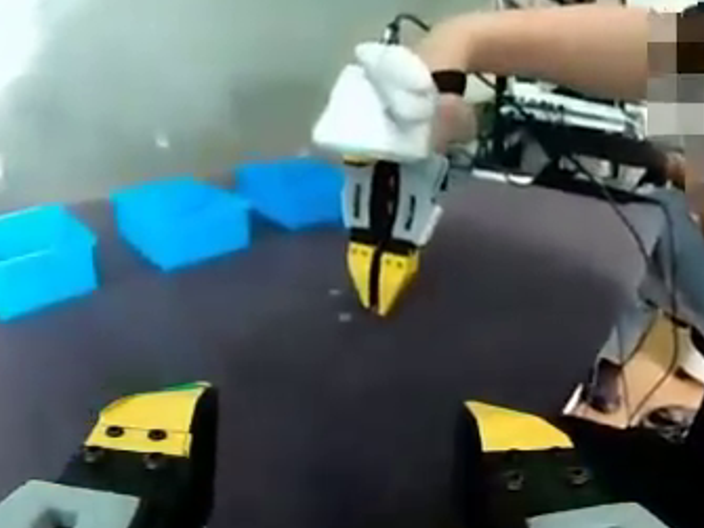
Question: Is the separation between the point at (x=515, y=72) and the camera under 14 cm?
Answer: No.

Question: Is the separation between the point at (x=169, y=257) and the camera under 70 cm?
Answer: Yes.

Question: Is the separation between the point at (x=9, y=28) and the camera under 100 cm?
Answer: Yes.

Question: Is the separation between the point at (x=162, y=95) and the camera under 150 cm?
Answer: Yes.

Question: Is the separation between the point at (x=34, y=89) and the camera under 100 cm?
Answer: Yes.

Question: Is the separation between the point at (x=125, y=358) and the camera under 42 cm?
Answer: Yes.

